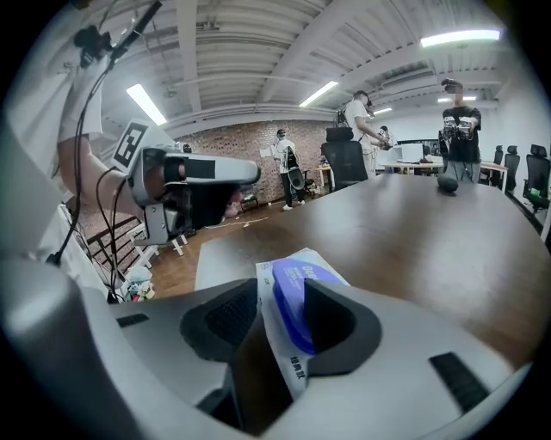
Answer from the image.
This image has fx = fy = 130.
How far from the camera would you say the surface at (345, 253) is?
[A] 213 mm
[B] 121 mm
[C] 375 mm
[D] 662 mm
A

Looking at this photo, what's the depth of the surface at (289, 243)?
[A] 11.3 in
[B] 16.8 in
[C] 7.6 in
A

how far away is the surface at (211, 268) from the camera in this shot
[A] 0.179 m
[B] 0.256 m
B

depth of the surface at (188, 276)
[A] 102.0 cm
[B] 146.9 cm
B

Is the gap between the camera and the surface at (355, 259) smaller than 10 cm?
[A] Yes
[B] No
B

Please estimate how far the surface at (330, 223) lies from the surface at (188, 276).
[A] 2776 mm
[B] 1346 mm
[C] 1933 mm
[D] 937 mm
C

